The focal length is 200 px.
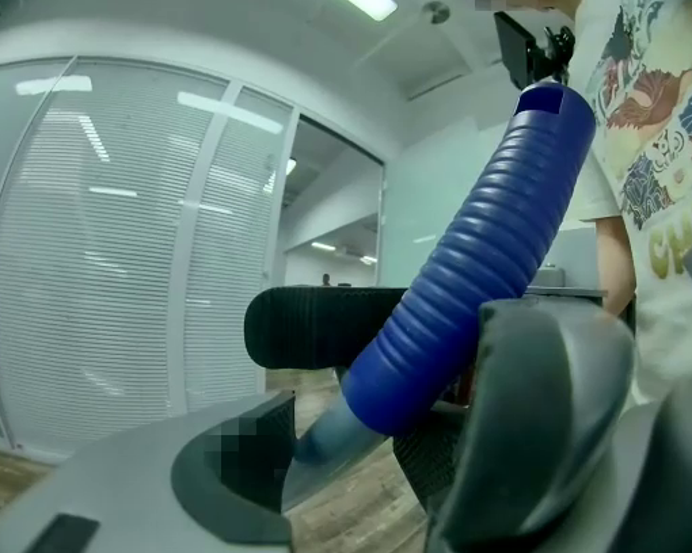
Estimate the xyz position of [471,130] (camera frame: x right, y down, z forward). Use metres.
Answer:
(0.872, -1.036, 1.153)

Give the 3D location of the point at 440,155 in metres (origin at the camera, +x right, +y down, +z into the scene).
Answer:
(0.715, -0.937, 1.379)

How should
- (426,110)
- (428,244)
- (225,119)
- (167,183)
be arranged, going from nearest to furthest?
(167,183), (225,119), (428,244), (426,110)

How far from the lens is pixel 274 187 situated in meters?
1.209

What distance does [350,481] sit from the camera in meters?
0.892

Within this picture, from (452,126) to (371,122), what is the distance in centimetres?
82.1

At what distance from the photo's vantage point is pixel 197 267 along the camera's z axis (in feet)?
3.063

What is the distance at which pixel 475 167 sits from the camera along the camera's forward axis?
1168 millimetres

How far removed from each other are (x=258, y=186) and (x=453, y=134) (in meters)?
1.423

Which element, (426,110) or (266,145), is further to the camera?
(426,110)

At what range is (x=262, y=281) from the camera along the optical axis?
1.153m

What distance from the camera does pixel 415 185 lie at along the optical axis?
1.556m

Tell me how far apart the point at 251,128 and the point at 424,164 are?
50.75 inches

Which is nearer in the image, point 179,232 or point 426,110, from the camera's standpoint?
point 179,232

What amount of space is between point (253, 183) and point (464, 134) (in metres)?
1.474

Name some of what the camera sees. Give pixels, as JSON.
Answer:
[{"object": "blue handle", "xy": [485, 258]}]

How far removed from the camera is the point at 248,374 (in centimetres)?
105.6

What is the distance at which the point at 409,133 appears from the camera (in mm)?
2162
